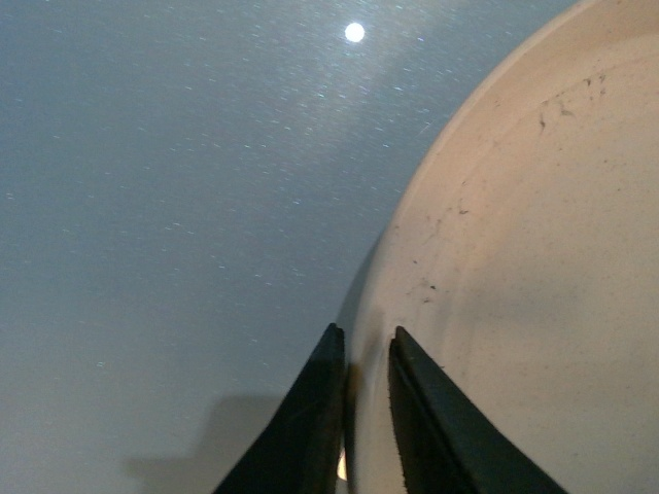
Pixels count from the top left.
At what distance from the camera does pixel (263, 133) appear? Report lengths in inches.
5.0 inches

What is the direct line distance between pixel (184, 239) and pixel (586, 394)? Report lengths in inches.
4.8 inches

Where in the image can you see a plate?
(535, 267)

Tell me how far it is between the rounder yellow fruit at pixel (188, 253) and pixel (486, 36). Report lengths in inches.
I don't see the rounder yellow fruit anywhere in the frame.

